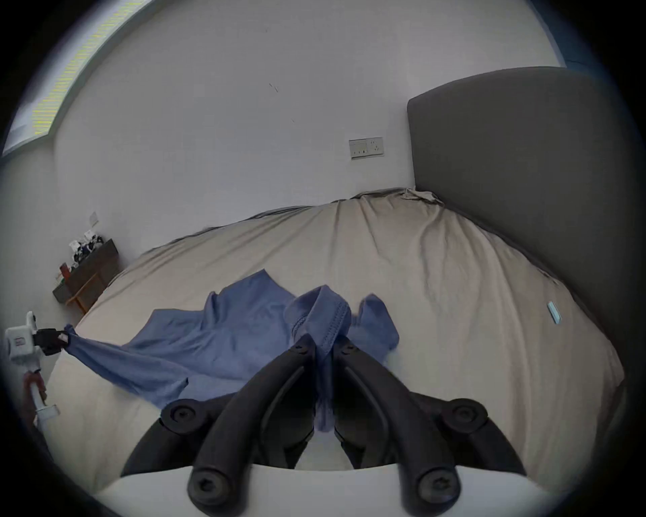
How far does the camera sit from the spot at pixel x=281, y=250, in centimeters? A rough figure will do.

59

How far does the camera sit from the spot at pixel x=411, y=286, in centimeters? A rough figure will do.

35

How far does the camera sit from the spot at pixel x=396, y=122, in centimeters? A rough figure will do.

78

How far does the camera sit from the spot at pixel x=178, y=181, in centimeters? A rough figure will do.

83

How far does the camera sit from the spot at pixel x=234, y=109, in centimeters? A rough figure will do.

69

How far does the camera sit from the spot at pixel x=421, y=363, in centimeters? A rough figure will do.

22

